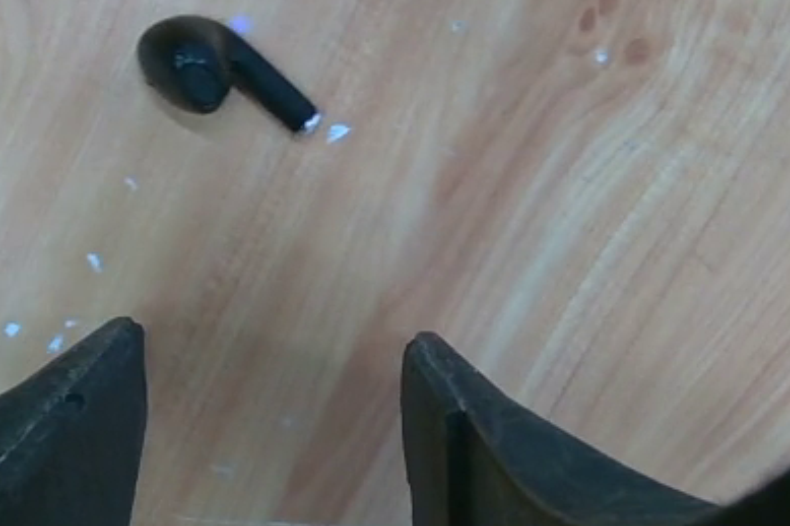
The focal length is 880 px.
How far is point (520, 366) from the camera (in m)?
0.165
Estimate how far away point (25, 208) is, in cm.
14.6
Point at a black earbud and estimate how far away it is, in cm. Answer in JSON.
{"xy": [198, 59], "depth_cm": 14.5}
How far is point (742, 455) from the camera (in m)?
0.176
